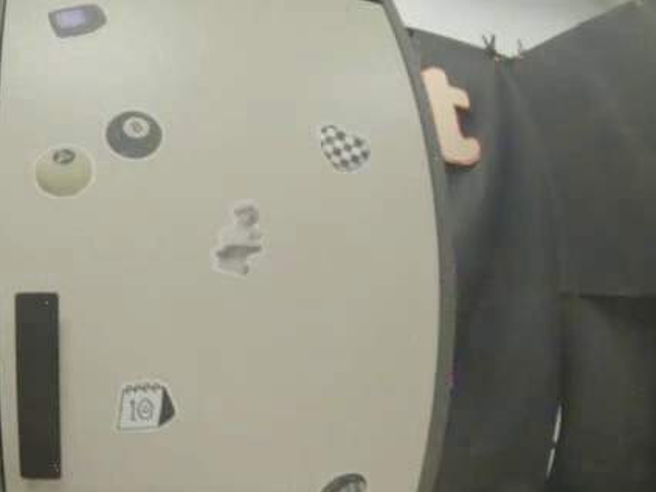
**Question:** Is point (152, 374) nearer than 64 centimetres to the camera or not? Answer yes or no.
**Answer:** yes

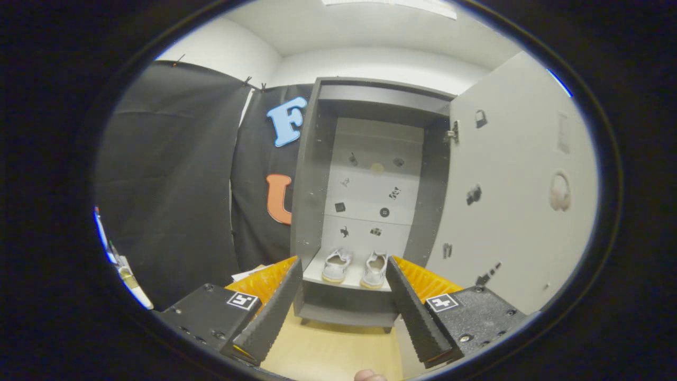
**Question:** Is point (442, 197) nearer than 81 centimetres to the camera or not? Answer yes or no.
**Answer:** yes

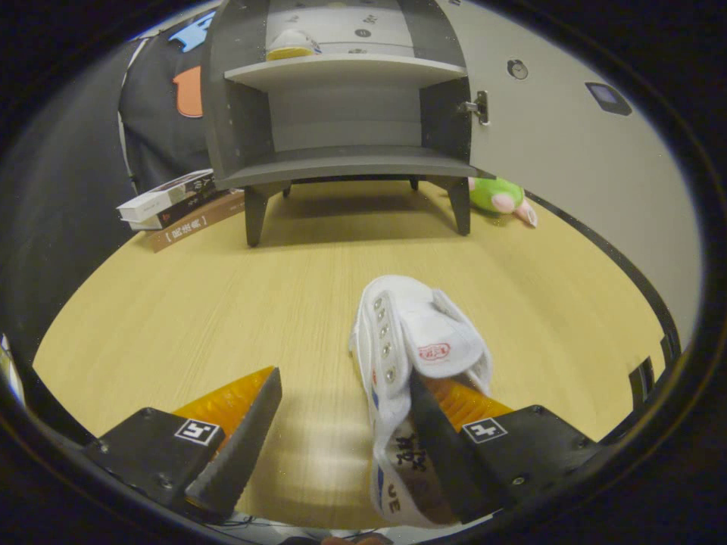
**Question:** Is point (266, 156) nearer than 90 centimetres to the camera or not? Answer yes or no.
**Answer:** yes

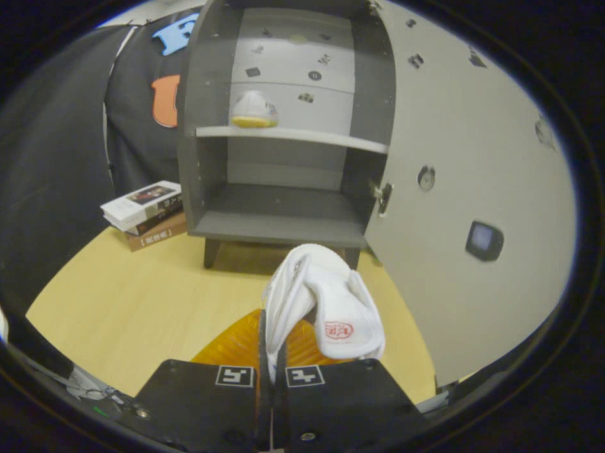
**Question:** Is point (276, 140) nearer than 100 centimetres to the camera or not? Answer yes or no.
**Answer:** yes

